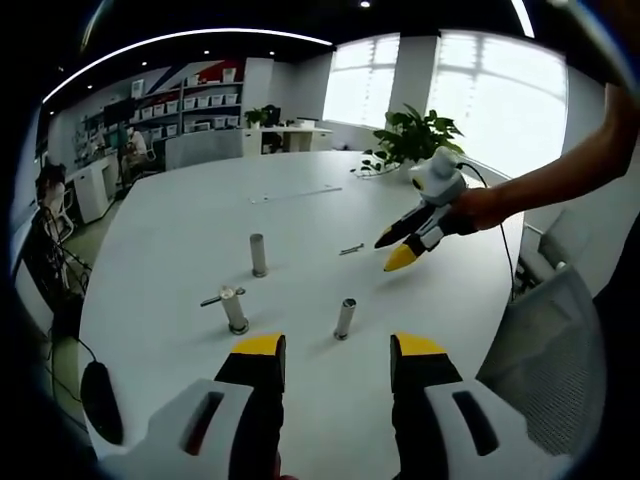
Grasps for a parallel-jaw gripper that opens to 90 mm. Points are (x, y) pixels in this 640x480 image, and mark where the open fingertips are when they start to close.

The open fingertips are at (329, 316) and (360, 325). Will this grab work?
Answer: Yes

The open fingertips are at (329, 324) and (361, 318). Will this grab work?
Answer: Yes

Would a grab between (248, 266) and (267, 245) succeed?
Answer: Yes

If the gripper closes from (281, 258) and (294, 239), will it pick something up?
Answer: No

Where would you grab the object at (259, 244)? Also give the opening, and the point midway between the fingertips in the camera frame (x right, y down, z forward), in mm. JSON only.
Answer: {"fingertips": [[244, 256], [271, 253]], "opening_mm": 40, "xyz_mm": [-111, 16, 293]}

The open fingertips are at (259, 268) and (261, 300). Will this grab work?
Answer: No

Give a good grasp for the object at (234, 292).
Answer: [[205, 307], [227, 327]]

